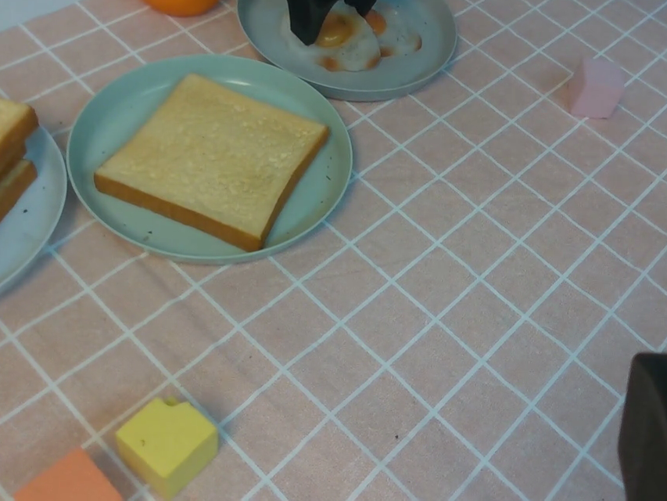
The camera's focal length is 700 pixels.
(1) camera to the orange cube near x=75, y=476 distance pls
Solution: The camera is 33.4 cm from the orange cube near x=75, y=476.
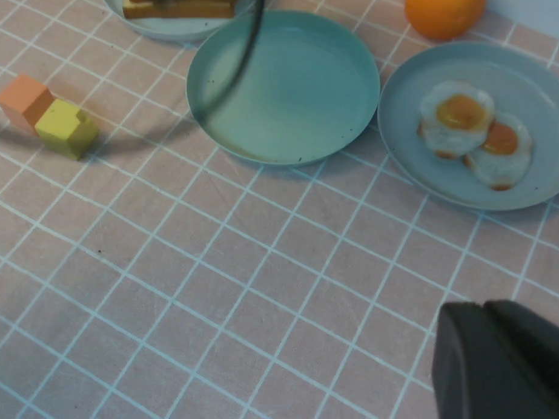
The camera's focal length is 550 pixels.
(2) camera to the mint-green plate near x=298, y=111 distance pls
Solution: The camera is 53.5 cm from the mint-green plate near x=298, y=111.
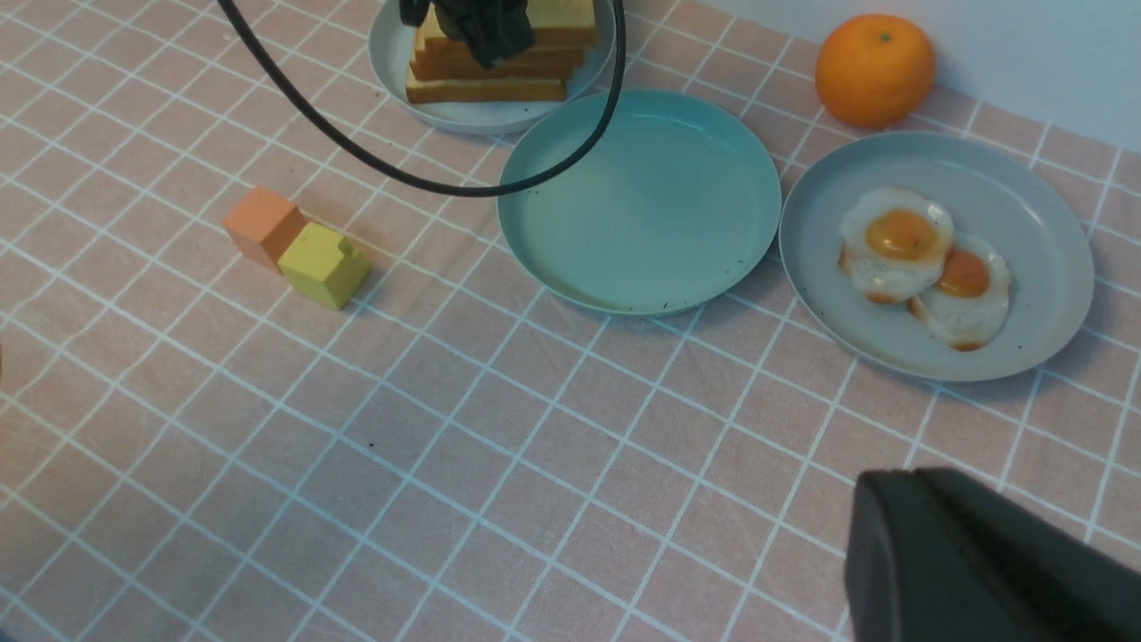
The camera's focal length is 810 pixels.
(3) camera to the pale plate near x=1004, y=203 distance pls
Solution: The camera is 53.2 cm from the pale plate near x=1004, y=203.
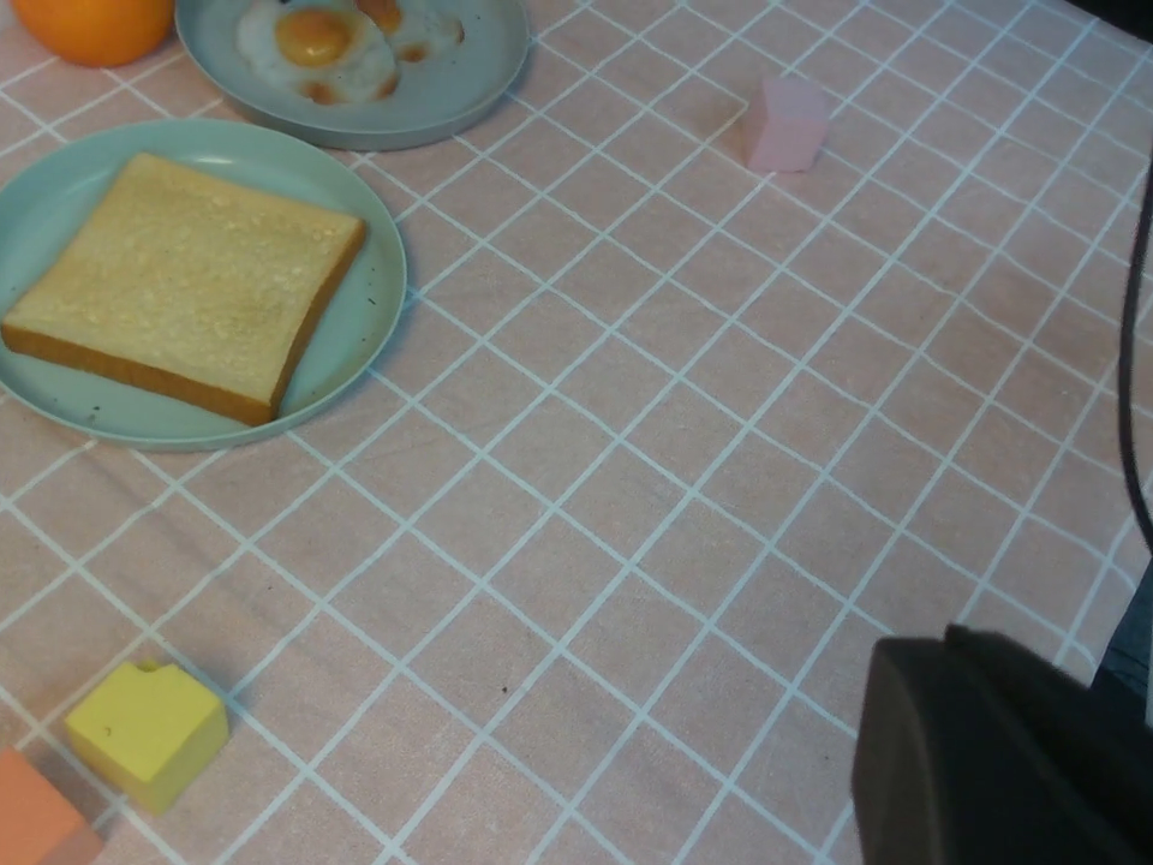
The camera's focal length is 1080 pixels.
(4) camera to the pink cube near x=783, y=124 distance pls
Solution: The camera is 56.5 cm from the pink cube near x=783, y=124.
